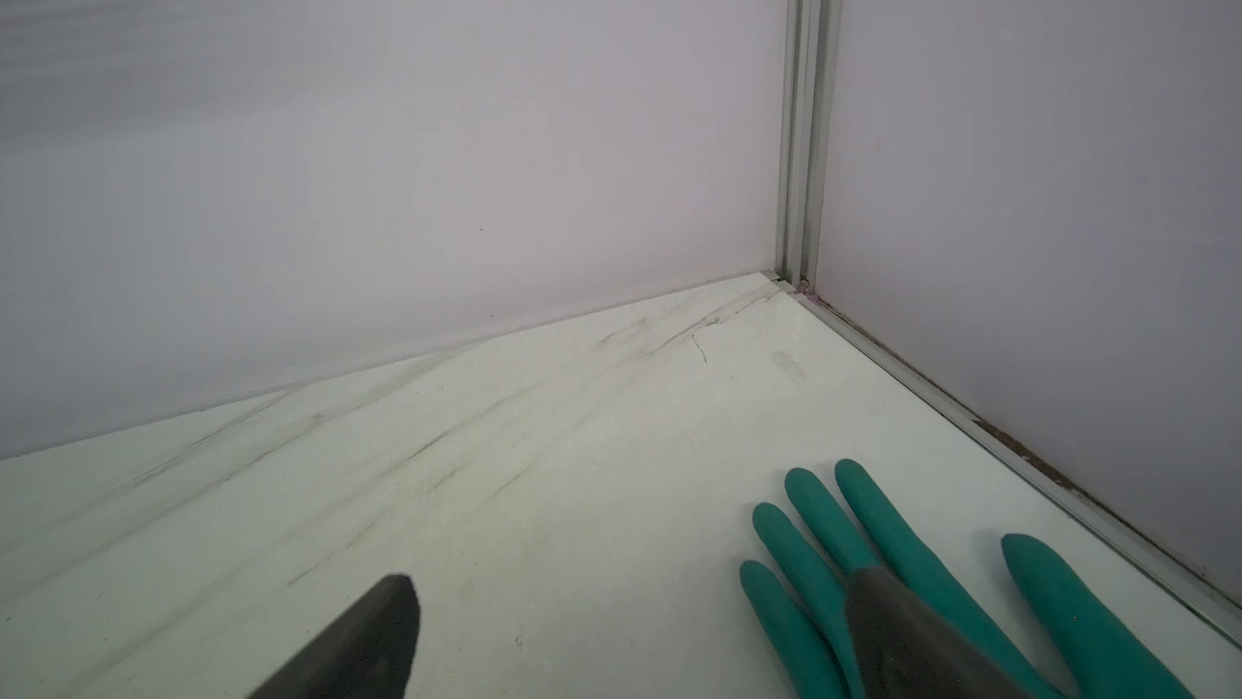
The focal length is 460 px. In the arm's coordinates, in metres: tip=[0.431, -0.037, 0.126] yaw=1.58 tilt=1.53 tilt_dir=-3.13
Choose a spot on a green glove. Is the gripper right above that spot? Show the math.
Green glove: at (1063, 594)
Spot straight below the gripper: below the image
Gap right in the image ≈ 0.153 m
Gap up in the image ≈ 0.048 m
Image right, in the arm's axes = (cos(yaw), sin(yaw)) = (cos(1.58), sin(1.58)) = (-0.009, 1.000)
Image up, in the arm's axes = (-sin(yaw), cos(yaw)) = (-1.000, -0.009)
Move = gap right × image right + gap up × image up = 0.153 × (-0.009, 1.000) + 0.048 × (-1.000, -0.009) = (-0.049, 0.153) m
New position = tip + move = (0.431, -0.037) + (-0.049, 0.153) = (0.382, 0.116) m
Length of the move = √((-0.049)² + 0.153²) = 0.161 m
Lined up (within 0.02 m)? 0.161 ≥ 0.02, so no
